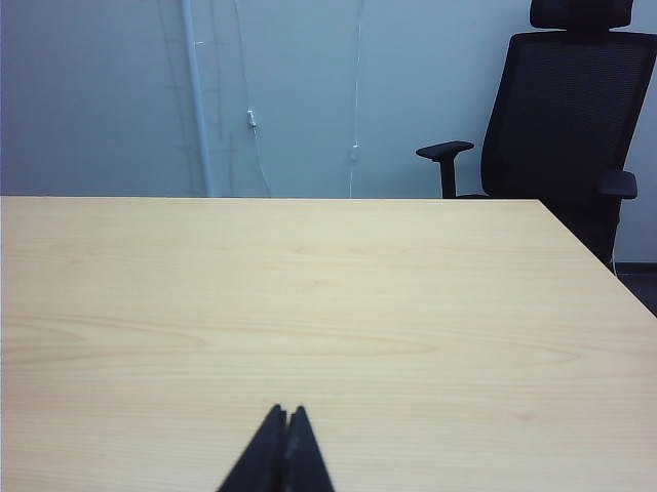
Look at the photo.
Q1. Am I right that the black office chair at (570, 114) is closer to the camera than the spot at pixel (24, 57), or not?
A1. Yes.

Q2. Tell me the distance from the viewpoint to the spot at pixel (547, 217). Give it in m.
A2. 0.677 m.

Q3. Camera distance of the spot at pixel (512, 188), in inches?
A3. 66.1 in.

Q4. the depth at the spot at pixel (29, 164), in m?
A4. 2.084 m.

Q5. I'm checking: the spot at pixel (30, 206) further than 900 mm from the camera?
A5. No.

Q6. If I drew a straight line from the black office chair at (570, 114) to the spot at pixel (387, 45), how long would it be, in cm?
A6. 70.9 cm.

